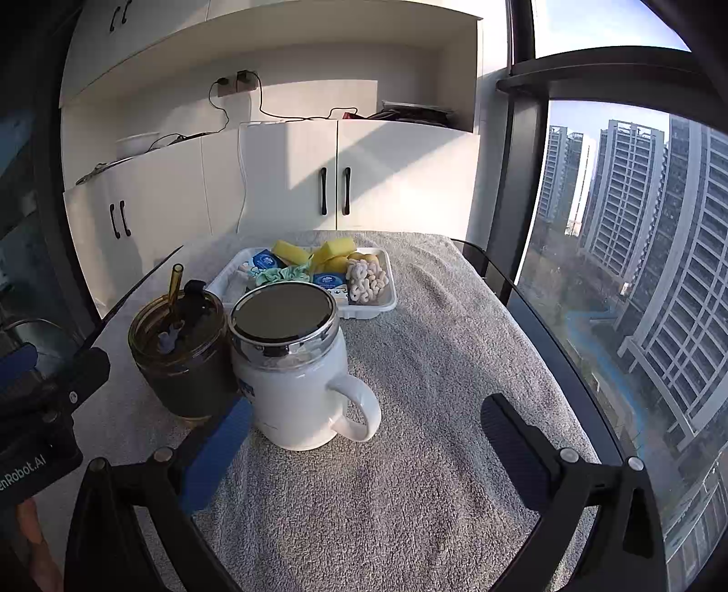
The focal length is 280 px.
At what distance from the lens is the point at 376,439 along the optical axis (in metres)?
0.23

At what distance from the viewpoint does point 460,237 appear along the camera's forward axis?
779 millimetres

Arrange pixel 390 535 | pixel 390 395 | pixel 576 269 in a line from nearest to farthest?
pixel 390 535 → pixel 390 395 → pixel 576 269

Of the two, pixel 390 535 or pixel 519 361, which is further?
pixel 519 361

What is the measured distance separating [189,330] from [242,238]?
51.9cm

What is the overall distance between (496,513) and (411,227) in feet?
2.38

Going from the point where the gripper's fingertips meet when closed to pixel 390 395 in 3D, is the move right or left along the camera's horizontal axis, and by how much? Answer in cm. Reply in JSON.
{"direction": "right", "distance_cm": 2.4}

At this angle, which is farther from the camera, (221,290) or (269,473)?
(221,290)

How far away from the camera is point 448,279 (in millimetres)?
479

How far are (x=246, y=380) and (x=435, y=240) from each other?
0.58 metres

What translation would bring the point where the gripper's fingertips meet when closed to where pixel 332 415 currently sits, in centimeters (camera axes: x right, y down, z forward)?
(-2.6, 3.9, 7.5)

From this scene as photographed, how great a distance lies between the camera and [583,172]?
508mm

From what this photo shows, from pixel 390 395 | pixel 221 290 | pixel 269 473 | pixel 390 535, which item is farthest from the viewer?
pixel 221 290

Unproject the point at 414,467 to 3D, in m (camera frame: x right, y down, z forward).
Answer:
(0.042, 0.128, 0.208)

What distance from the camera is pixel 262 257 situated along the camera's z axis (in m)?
0.43

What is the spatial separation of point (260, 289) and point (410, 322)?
226mm

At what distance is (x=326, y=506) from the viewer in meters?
0.18

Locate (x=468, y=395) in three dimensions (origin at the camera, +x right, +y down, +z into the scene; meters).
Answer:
(0.110, 0.083, 0.272)

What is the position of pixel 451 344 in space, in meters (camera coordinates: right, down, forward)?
(0.109, 0.035, 0.338)

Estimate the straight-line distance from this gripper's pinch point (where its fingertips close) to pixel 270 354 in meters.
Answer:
0.07

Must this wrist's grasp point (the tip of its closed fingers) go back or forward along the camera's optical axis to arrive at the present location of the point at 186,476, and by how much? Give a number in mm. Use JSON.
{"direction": "back", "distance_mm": 73}

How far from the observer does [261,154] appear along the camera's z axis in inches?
24.12

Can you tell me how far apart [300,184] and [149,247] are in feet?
1.90

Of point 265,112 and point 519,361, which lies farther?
point 265,112

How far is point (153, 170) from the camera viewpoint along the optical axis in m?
0.58

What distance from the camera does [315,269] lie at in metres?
0.43

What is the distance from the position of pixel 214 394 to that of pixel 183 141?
77.7 centimetres
